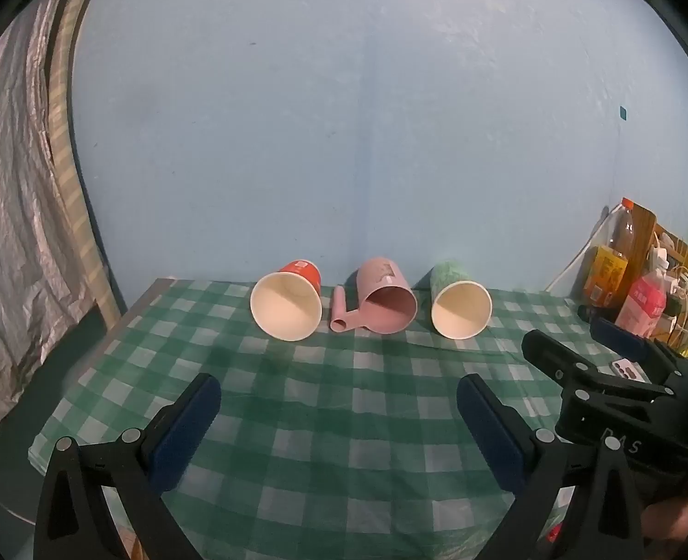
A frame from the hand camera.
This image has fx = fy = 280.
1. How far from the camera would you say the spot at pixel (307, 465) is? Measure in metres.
0.197 m
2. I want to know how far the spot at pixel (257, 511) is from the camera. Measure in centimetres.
15.4 cm
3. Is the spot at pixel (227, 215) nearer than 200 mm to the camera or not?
No
